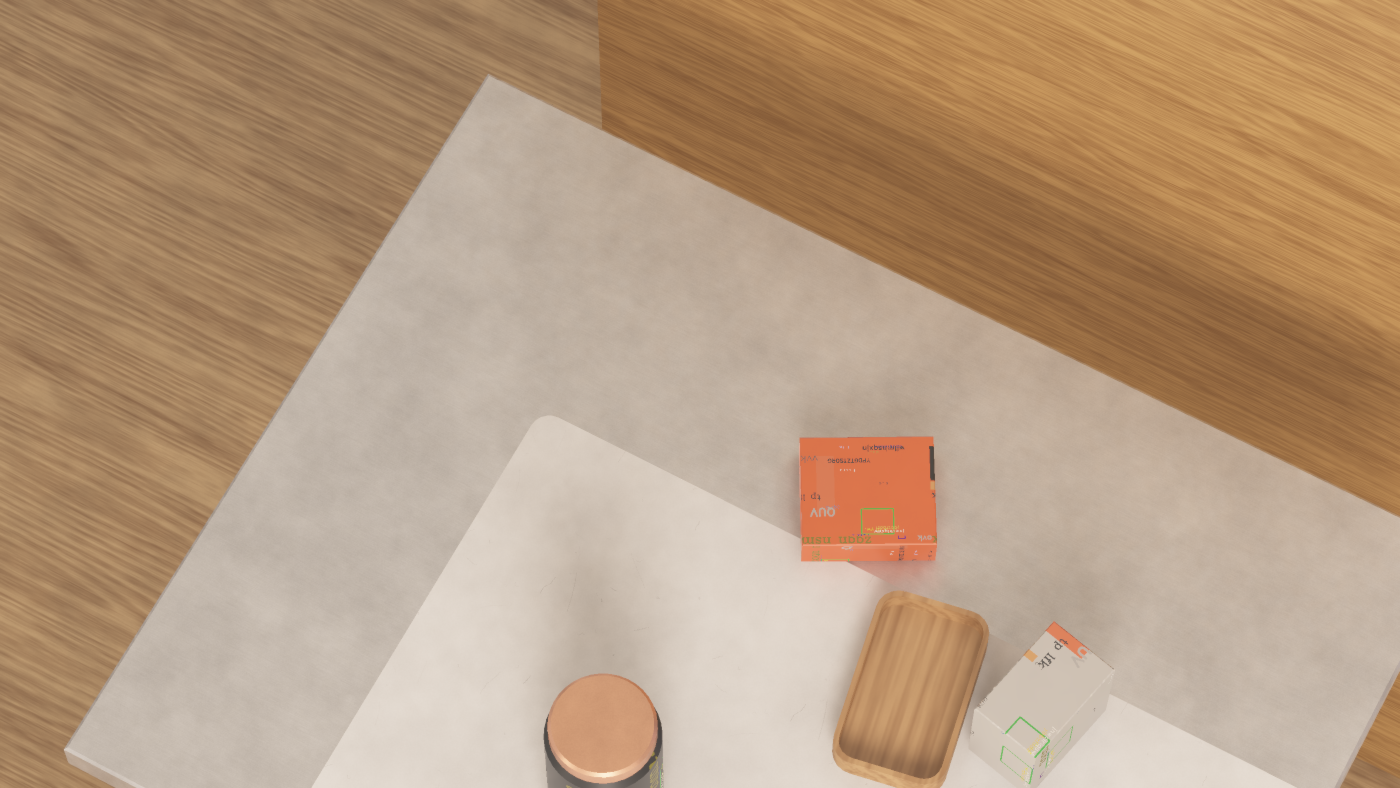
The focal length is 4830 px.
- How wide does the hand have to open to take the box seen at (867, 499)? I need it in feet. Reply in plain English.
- From the image, the width of the box seen at (867, 499) is estimated at 0.3 feet.
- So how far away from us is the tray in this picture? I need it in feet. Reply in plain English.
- The tray is at a depth of 9.9 feet.
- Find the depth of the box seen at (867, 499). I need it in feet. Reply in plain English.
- The distance between the lens and the box seen at (867, 499) is 10.0 feet.
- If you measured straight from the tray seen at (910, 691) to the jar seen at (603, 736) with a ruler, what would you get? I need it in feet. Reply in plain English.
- As the crow flies, the tray seen at (910, 691) to the jar seen at (603, 736) is 0.8 feet.
